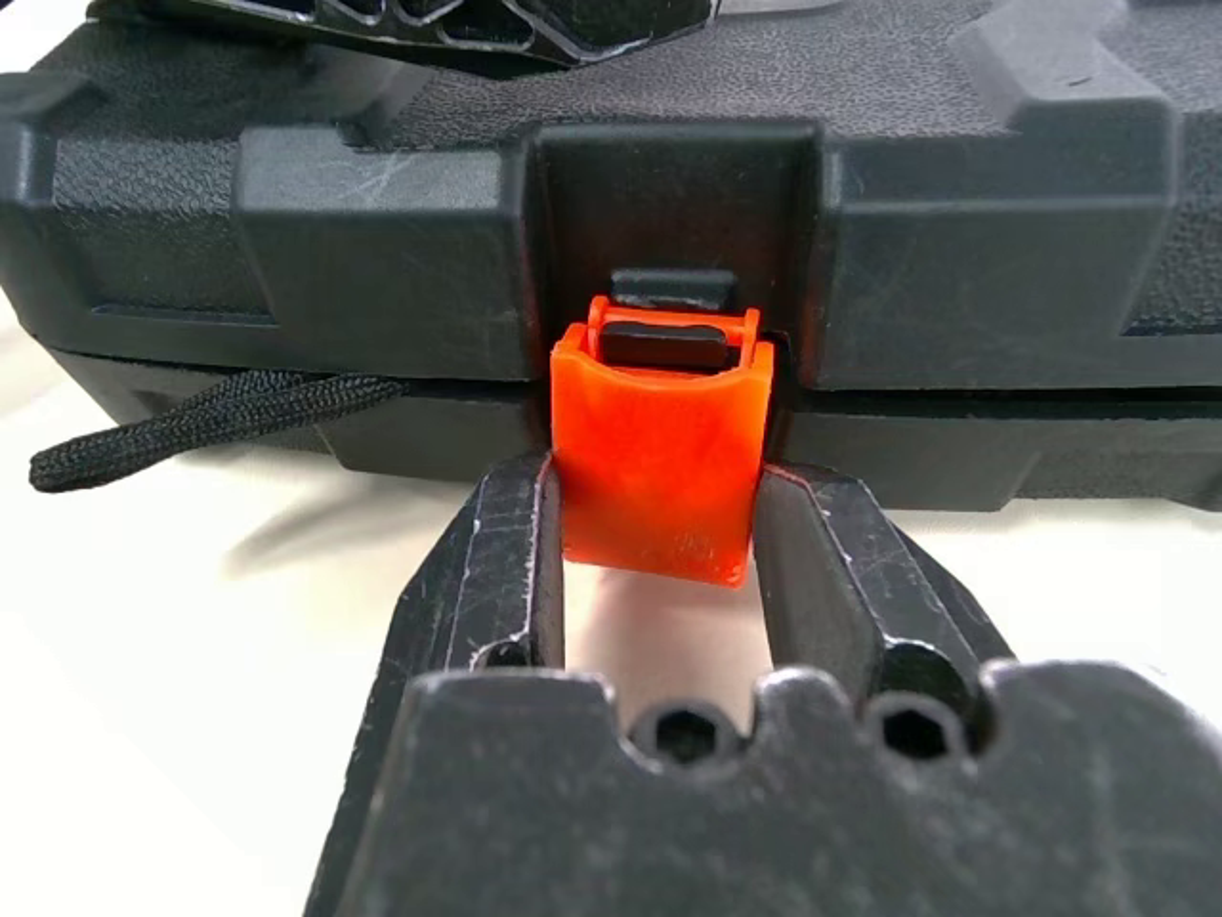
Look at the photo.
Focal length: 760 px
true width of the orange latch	3 centimetres
